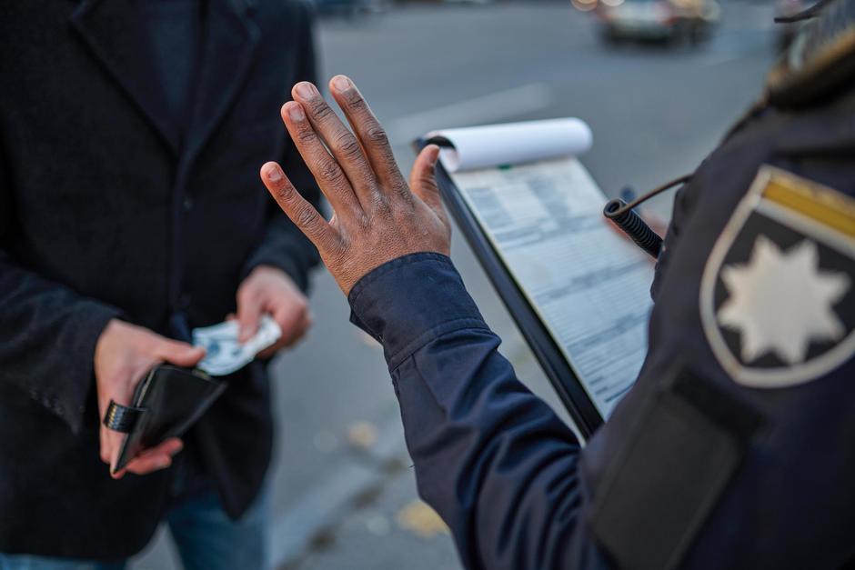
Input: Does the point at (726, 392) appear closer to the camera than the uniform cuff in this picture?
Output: Yes.
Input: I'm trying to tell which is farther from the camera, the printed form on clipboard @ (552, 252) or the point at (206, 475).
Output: point at (206, 475)
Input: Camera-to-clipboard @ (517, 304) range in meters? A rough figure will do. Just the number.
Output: 0.92
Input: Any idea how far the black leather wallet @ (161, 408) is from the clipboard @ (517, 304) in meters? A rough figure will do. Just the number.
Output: 0.35
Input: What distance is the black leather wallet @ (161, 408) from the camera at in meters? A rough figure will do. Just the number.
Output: 1.05
